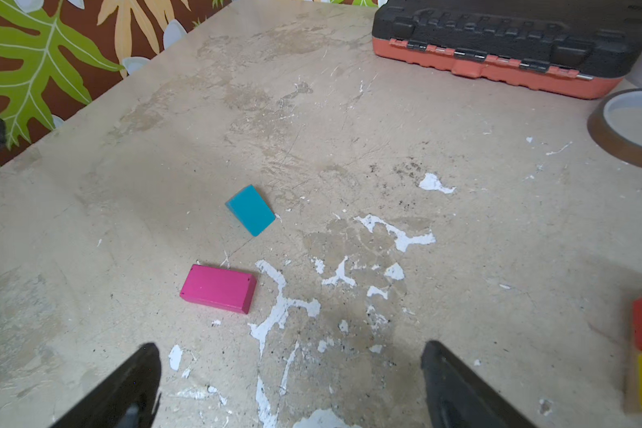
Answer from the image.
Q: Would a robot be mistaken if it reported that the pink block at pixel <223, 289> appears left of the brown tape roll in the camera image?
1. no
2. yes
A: 1
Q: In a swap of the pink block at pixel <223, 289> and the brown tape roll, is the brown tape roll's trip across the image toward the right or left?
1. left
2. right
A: 1
